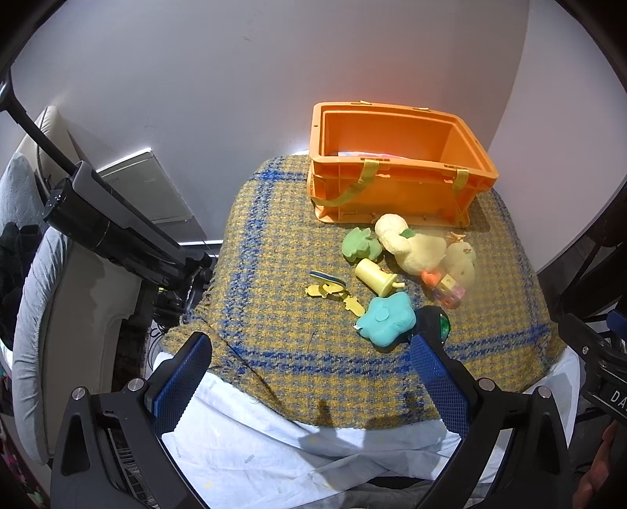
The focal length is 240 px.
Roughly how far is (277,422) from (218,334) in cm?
15.4

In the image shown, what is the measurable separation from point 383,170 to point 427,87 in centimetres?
29.8

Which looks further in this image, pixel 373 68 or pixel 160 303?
pixel 160 303

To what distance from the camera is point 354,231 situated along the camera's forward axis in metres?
0.37

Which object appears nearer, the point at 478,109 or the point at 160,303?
the point at 478,109

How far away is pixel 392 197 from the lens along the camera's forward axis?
0.36 meters

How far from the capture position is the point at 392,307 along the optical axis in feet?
0.94

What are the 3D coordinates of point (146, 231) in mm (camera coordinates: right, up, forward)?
(-445, 84, 536)

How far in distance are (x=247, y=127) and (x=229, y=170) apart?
0.16m

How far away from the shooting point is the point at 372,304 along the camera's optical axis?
1.026 feet

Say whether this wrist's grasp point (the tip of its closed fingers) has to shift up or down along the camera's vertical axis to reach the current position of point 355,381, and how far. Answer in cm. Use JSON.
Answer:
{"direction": "down", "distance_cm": 12.1}

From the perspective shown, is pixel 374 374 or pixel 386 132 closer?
pixel 374 374

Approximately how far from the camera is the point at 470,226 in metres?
0.39

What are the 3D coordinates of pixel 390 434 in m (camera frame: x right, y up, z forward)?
(0.102, -0.224, 0.243)

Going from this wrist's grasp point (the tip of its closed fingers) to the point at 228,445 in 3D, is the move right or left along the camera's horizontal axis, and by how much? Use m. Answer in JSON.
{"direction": "left", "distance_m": 0.089}

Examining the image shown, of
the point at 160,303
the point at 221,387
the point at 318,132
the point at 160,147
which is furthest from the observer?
the point at 160,303

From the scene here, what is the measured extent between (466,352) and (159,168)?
831 mm

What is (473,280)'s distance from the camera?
1.070 feet

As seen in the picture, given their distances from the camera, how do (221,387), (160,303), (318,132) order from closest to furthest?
1. (221,387)
2. (318,132)
3. (160,303)

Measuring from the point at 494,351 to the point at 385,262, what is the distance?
0.794ft

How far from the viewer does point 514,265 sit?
347 millimetres

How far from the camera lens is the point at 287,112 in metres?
0.45

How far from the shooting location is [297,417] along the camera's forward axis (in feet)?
0.87

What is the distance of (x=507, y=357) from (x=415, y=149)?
0.44 m

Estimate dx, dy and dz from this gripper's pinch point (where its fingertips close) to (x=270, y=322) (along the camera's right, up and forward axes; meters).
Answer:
(-0.059, -0.051, 0.204)

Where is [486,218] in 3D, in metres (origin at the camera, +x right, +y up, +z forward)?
(0.367, 0.092, 0.401)

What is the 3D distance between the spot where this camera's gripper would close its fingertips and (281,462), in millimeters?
192
